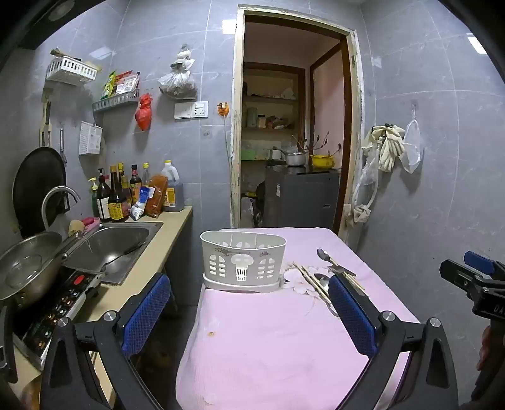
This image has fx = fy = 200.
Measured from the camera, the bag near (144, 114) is 74 cm away.
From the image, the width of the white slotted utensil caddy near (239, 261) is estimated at 18 cm.
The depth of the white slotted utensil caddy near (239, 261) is 40 cm.
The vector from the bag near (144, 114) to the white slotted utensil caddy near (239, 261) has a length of 84 cm.
